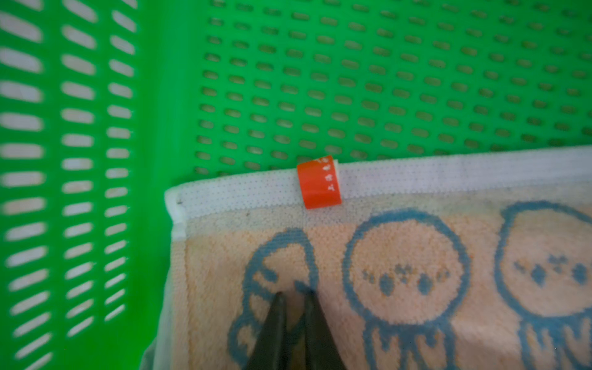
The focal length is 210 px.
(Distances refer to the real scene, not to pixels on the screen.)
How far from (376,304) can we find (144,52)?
0.13m

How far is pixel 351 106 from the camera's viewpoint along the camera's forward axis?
89mm

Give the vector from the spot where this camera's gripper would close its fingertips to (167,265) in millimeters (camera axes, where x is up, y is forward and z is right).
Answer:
(14, 7, -61)

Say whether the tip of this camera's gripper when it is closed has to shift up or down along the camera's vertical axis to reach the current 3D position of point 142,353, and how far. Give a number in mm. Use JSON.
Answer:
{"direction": "down", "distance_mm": 25}

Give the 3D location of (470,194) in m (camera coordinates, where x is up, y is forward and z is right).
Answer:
(-0.004, 0.088, 0.075)

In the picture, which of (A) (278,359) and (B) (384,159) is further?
(B) (384,159)

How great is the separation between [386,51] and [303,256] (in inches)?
3.47

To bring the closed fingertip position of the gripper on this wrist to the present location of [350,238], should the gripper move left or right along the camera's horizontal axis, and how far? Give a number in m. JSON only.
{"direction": "right", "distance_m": 0.026}

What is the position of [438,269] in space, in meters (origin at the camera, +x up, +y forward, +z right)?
(-0.032, 0.085, 0.059)

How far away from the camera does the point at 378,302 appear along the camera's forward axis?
8.7cm

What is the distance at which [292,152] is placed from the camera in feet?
0.30

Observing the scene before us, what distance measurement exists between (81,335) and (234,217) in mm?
68

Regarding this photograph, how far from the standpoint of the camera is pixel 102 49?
6.8 centimetres

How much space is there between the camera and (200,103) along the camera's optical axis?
0.09 metres

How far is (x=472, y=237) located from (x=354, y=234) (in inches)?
1.86

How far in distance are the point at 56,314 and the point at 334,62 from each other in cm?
13.2

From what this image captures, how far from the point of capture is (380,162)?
8.9 centimetres

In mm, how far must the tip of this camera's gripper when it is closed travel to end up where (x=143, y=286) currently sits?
70

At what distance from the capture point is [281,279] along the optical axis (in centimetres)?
9.1

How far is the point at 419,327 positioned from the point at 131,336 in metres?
0.13

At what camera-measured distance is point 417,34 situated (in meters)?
0.08

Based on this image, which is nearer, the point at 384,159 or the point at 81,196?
the point at 81,196

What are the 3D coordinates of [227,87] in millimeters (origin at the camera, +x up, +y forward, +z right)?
(40, 90, -29)

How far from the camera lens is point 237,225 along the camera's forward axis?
0.309ft
